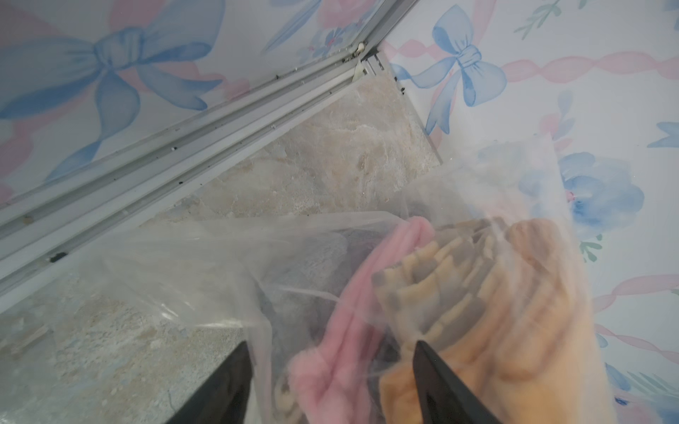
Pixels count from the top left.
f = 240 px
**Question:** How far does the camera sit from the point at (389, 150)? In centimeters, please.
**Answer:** 37 cm

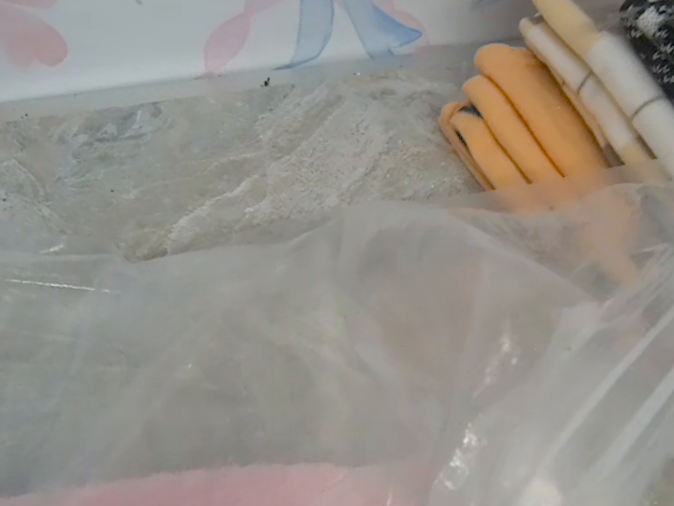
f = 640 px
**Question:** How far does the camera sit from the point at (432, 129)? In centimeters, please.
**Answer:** 50 cm

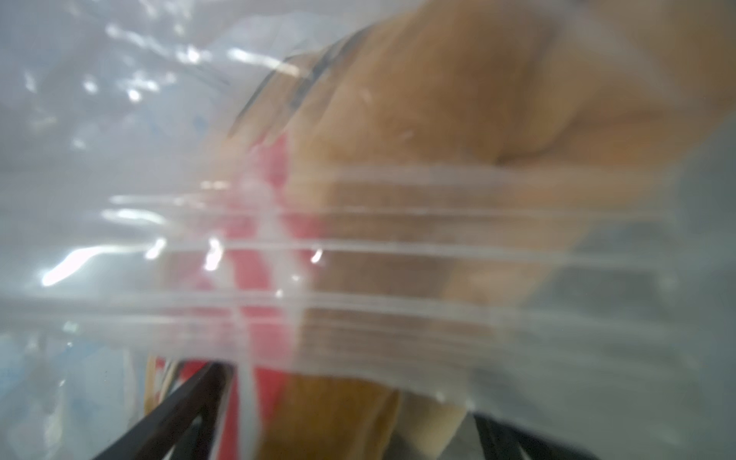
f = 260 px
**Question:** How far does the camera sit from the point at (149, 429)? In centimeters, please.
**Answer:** 6 cm

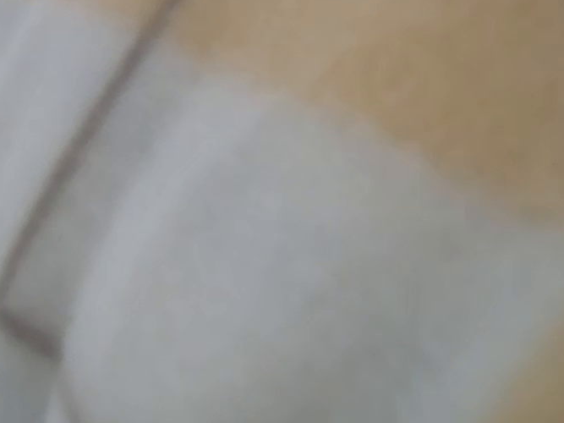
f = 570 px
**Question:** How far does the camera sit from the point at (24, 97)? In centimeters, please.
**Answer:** 8 cm

